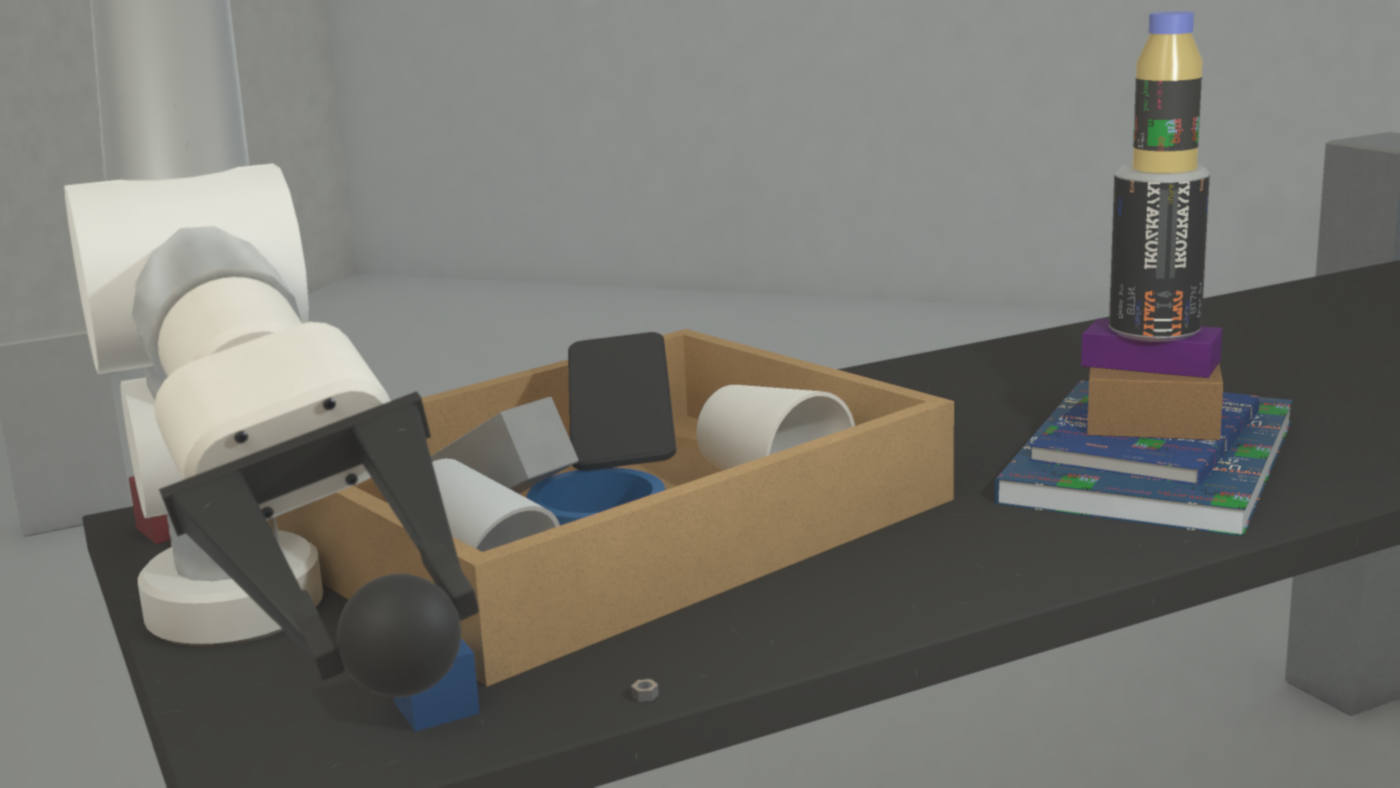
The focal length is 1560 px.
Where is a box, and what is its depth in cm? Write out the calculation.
Location: (1151, 354)
Opposite edges: (1082, 342), (1220, 353)
Apparent size = sqrt((1220 - 1082)**2 + (353 - 342)**2) = 138 px
Physical size ~ 9.8 cm
Distance = focal length * physical size / apparent size = 1560 * 9.8 / 138 = 110.8 cm
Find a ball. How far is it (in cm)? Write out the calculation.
Location: (399, 635)
Opposite edges: (337, 635), (460, 635)
Apparent size = 460 - 337 = 123 px
Physical size ~ 3.8 cm
Distance = focal length * physical size / apparent size = 1560 * 3.8 / 123 = 48.2 cm
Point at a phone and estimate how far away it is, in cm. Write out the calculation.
Location: (620, 401)
Opposite edges: (569, 406), (670, 395)
Apparent size = sqrt((670 - 569)**2 + (406 - 395)**2) = 102 px
Physical size ~ 7.3 cm
Distance = focal length * physical size / apparent size = 1560 * 7.3 / 102 = 111.6 cm
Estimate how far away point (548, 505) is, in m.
1.057
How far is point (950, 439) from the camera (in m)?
1.115
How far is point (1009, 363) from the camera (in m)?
1.449
